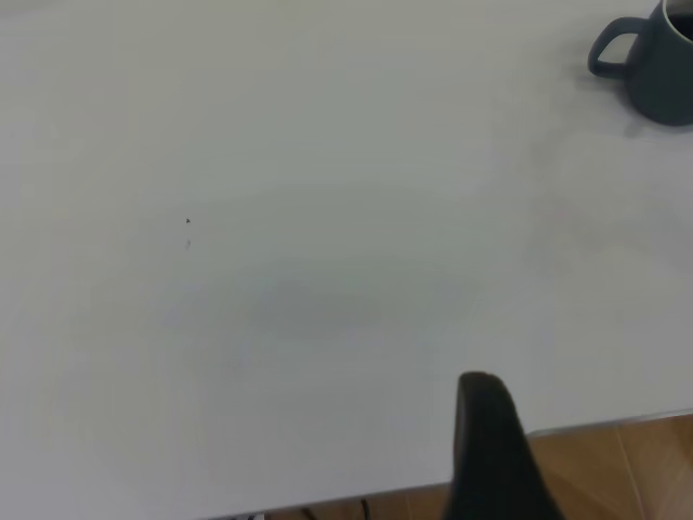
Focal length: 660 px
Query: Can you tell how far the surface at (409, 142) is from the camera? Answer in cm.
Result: It's 56.8 cm away.
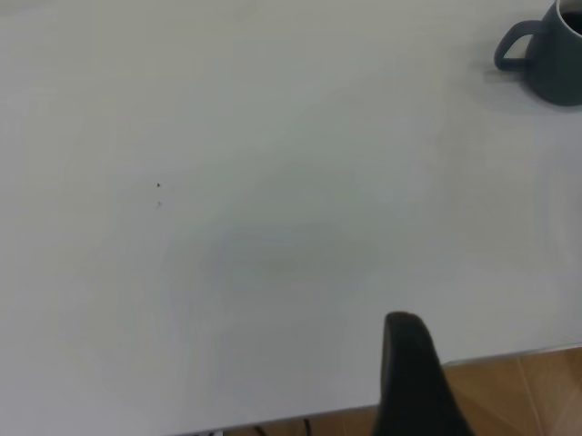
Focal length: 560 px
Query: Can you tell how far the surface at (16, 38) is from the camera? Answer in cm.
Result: It's 63.8 cm away.
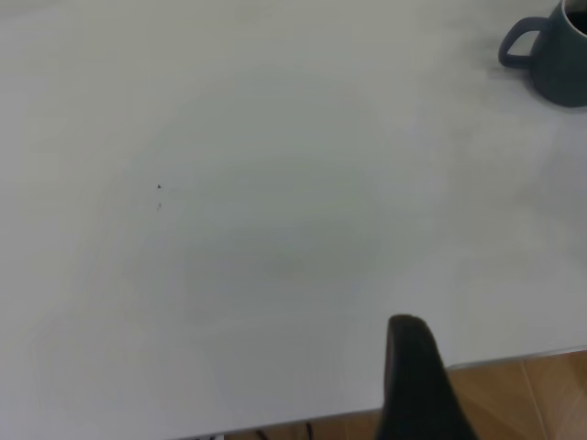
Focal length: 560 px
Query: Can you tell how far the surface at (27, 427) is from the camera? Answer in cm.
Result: It's 45.2 cm away.
